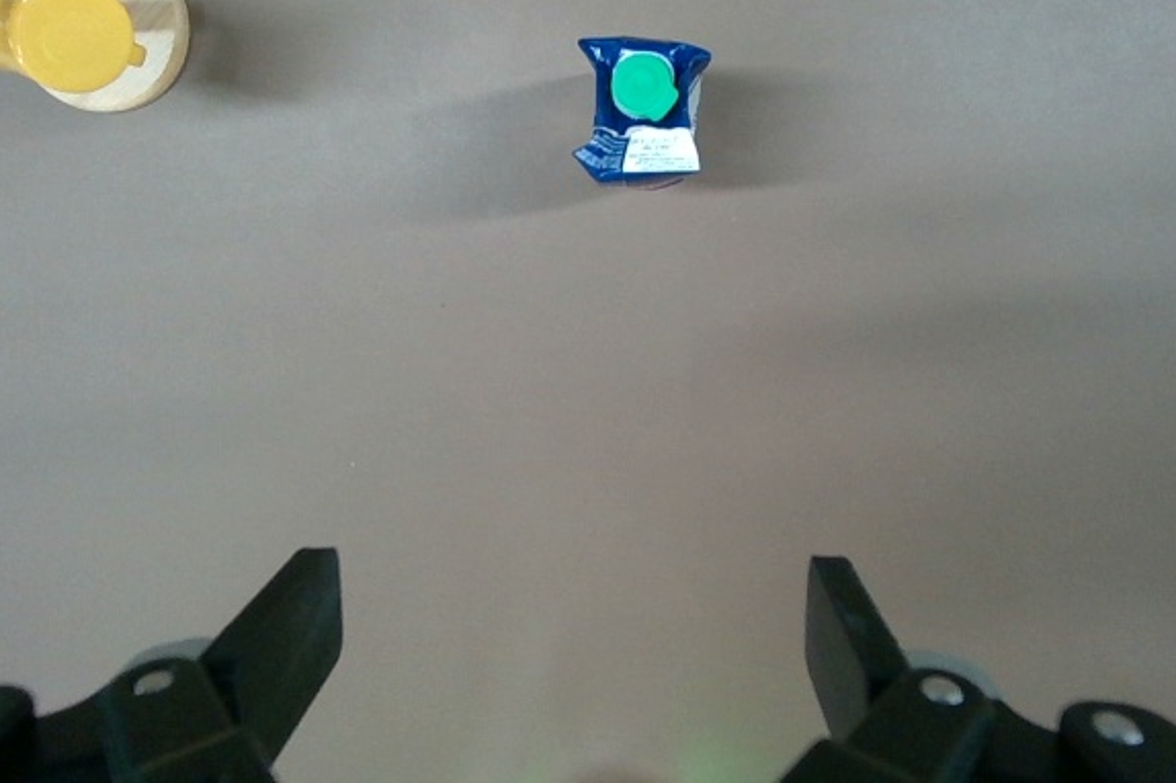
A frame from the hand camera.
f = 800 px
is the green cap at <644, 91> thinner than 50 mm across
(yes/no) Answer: yes
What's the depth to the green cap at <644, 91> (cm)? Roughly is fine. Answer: 39 cm
